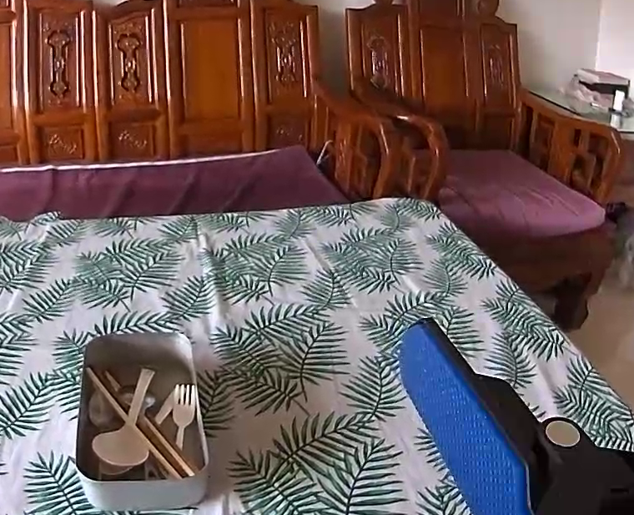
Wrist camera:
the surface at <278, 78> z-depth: 1.54m.
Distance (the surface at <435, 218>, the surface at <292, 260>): 0.35m.
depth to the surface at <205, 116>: 1.51m.
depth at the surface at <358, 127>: 1.27m.
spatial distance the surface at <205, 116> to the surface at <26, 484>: 1.29m.
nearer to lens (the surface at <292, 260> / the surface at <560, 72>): The surface at <292, 260>.
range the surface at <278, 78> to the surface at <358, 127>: 0.42m.
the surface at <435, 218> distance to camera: 1.04m.
